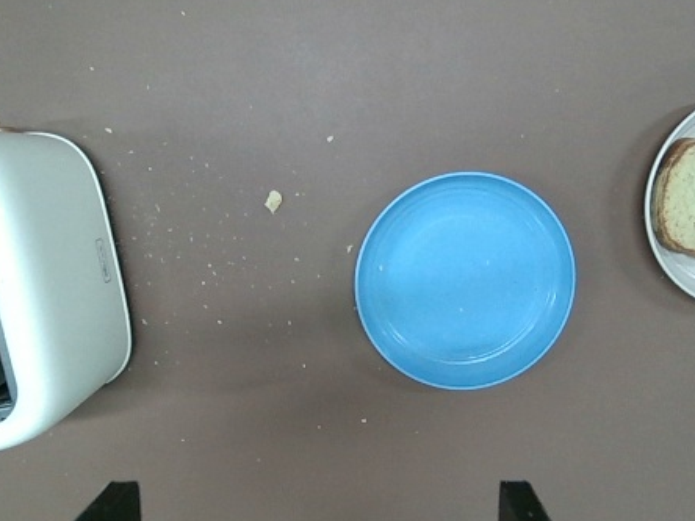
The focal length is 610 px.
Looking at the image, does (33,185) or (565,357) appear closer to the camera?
(33,185)

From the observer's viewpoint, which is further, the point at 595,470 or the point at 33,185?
the point at 595,470

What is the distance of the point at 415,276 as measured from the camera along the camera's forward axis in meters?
0.56

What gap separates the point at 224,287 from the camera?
1.857ft

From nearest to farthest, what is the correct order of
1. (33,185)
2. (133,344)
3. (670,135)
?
1. (33,185)
2. (670,135)
3. (133,344)

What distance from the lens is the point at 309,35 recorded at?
532mm

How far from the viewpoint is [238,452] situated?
591 mm

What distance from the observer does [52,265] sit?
432 millimetres

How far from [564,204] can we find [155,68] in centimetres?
38.7

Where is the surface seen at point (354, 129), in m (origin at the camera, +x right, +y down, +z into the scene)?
(0.007, -0.118, 0.544)

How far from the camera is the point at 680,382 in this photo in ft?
1.91

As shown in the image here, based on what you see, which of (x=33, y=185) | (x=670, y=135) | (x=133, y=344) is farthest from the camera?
(x=133, y=344)

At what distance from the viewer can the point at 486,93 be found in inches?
21.26

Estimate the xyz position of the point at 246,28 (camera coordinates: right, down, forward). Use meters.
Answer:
(-0.088, -0.202, 0.531)

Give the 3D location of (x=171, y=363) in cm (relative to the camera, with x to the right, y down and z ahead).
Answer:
(-16.7, 9.8, 57.7)

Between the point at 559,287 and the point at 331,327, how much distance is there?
0.21 metres

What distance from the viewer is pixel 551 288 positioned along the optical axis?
1.824ft

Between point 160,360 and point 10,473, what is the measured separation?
19.1cm

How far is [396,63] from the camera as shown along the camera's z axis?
0.54m

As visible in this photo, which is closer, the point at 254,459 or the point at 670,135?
the point at 670,135

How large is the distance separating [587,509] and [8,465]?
57.5 cm

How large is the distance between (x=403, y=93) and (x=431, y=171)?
7.4 cm

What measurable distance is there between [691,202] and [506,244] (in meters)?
0.17
